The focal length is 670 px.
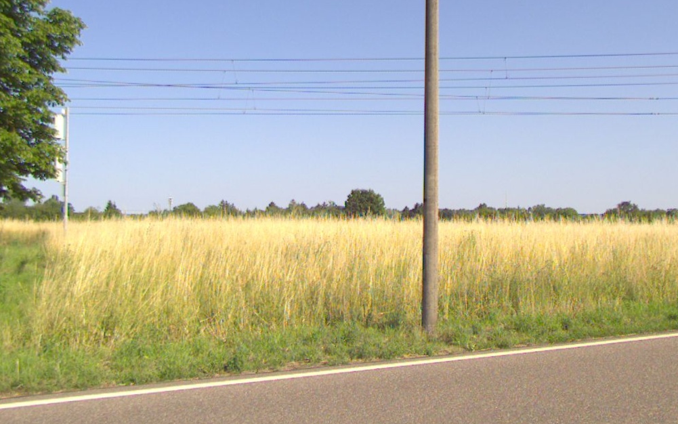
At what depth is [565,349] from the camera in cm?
743

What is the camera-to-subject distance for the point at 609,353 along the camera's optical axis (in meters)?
7.10

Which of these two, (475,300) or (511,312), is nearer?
(511,312)

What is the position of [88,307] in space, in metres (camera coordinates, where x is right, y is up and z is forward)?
(-3.10, -1.14, 8.24)

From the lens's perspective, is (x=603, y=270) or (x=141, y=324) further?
(x=603, y=270)

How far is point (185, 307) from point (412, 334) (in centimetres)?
295

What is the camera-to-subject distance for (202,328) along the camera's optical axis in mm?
8331

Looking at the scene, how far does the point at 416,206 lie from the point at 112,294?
404 centimetres

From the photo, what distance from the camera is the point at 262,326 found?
25.8ft

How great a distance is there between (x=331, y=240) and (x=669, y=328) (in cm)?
591

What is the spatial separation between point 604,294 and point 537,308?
207 centimetres

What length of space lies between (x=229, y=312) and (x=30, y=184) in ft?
24.2

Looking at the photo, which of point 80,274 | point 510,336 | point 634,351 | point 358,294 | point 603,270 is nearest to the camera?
point 634,351

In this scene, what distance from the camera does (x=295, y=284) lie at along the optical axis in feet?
33.7

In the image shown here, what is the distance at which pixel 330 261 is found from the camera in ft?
35.6

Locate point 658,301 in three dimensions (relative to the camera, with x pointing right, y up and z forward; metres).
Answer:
(5.03, -1.35, 10.49)

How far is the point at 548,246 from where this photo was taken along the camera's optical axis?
1179 centimetres

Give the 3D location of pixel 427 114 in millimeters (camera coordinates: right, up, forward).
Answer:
(1120, 1179, 8445)

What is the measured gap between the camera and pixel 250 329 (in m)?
8.44

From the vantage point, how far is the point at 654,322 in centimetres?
913

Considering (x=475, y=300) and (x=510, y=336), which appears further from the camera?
(x=475, y=300)

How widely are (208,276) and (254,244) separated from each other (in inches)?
73.2

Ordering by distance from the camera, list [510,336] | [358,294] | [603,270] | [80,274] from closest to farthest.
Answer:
[510,336] < [80,274] < [358,294] < [603,270]
